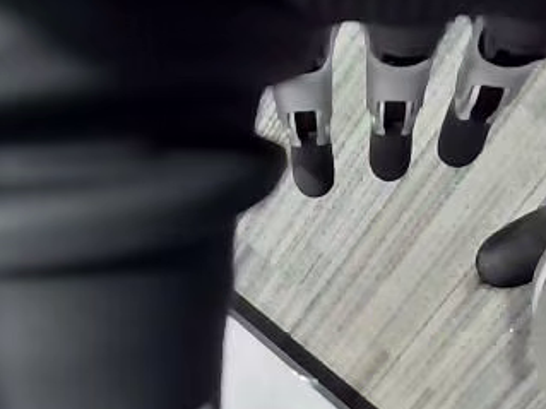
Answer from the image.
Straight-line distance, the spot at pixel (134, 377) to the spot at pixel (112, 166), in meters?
0.022 m
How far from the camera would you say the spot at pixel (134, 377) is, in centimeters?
5.5 cm
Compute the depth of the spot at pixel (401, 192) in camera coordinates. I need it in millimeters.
645 mm
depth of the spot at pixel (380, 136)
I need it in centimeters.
18.3 cm
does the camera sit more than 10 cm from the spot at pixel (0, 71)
no
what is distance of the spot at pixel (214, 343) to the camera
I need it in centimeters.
6.6 cm
